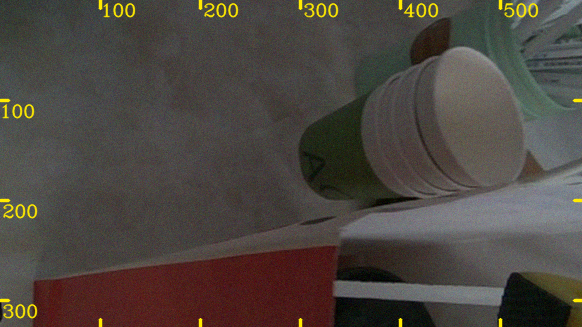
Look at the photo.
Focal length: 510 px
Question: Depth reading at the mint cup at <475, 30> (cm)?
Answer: 38.1 cm.

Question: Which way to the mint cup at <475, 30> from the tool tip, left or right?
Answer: Right.

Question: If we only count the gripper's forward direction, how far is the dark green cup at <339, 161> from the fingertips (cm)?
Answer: 23.9 cm.

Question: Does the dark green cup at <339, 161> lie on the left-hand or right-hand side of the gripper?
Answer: Right.

